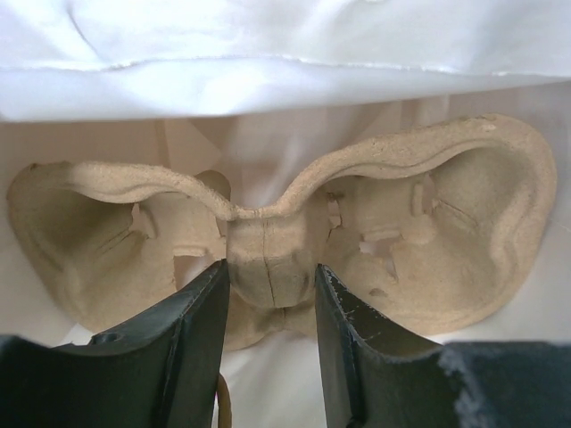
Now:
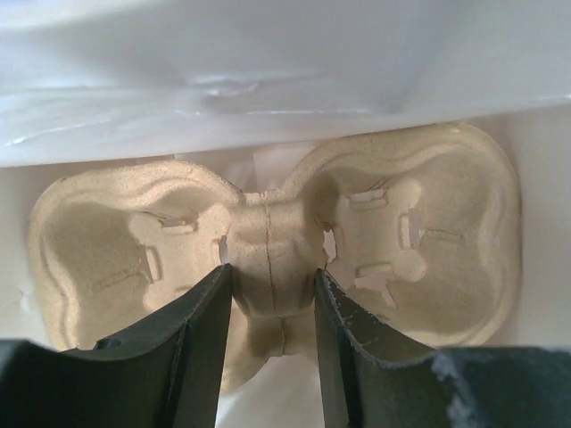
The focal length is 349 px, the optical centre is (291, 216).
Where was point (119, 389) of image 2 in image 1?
on the gripper
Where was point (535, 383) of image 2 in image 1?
on the gripper
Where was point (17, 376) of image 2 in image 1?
on the gripper
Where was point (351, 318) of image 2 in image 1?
on the gripper
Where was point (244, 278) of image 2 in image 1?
moved
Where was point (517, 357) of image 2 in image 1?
on the gripper
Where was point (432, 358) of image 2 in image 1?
on the gripper
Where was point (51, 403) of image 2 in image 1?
on the gripper
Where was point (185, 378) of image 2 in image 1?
on the gripper
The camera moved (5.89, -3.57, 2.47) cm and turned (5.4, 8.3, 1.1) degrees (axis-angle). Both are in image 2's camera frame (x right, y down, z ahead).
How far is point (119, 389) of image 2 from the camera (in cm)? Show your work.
In image 1: it moves with the camera, so can't triangulate
Estimated depth ≈ 4.9 cm
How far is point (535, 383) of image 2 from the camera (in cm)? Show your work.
In image 1: it moves with the camera, so can't triangulate
Estimated depth ≈ 3.2 cm
